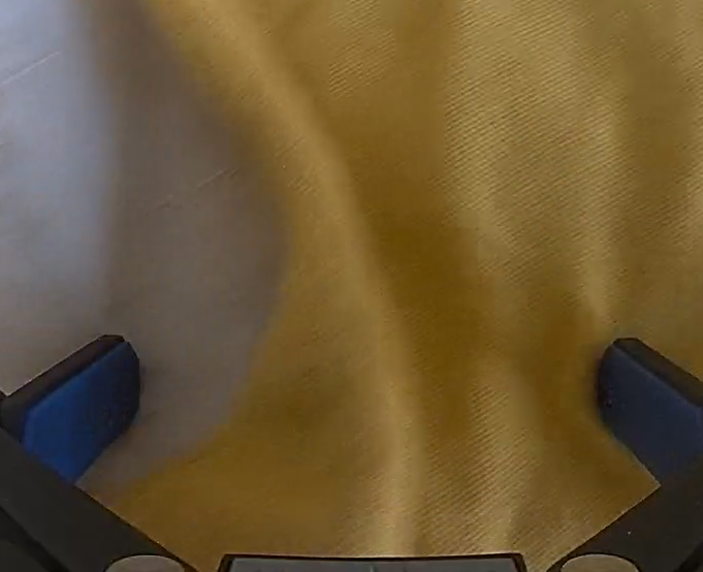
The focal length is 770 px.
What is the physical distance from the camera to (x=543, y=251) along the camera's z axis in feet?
0.474

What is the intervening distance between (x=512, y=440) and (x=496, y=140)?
2.28 inches

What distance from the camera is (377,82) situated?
0.149m

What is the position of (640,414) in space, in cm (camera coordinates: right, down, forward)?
(4.6, 2.2, 11.8)

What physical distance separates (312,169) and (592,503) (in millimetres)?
84

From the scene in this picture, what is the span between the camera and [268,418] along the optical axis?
139mm

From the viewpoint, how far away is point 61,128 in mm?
147

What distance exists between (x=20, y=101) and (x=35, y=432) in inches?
3.08

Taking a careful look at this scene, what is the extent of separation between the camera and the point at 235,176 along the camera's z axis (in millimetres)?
148

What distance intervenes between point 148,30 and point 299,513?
101mm

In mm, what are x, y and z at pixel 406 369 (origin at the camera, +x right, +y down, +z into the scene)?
(10, 15, 142)

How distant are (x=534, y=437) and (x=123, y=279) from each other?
0.083 m

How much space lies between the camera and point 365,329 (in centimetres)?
14.1

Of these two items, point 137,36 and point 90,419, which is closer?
point 90,419

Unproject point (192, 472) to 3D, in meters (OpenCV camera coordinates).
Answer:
(-0.029, 0.035, 0.139)

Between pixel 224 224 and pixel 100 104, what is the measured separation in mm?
37

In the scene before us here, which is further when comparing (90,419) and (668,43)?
(668,43)

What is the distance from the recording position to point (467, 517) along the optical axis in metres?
0.138

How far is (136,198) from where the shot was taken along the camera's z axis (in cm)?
14.7

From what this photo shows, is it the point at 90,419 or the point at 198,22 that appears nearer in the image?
the point at 90,419

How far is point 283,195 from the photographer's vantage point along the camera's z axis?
0.145 metres
